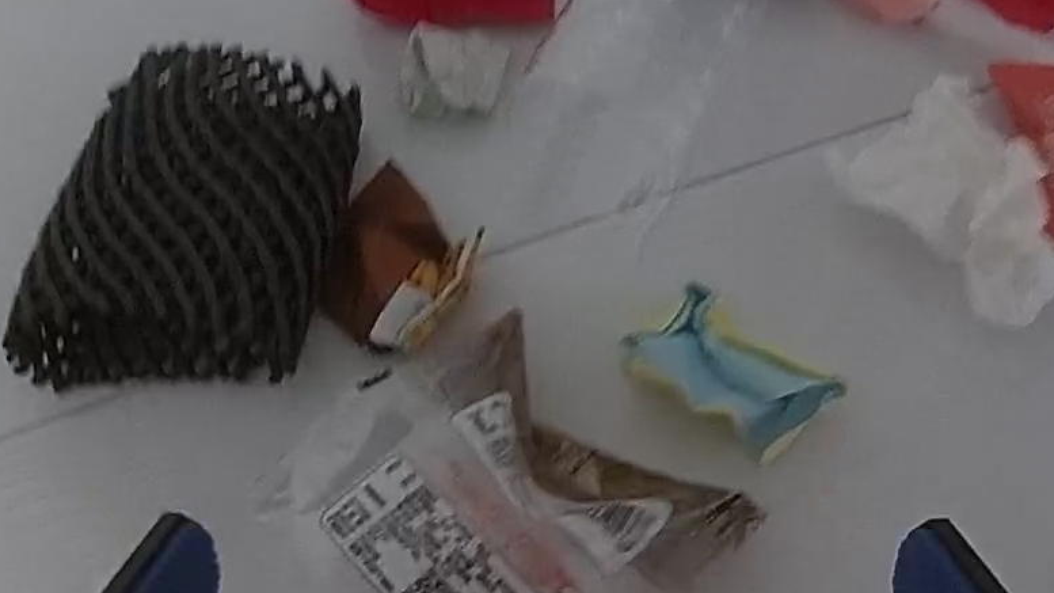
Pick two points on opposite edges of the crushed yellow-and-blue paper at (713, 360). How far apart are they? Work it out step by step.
True size ≈ 5.2 cm
Edges: (661, 324), (805, 426)
Size in the image = √((805 - 661)² + (426 - 324)²) = 176 px
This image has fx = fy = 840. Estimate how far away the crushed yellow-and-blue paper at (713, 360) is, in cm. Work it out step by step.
Depth = focal length × true size / size in the image = 840 × 5.2 / 176 = 24.8 cm
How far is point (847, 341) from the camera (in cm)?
26.1
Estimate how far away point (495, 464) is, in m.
0.20
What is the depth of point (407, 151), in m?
0.30
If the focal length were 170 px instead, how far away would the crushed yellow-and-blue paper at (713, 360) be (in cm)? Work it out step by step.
Depth = focal length × true size / size in the image = 170 × 5.2 / 176 = 5.0 cm
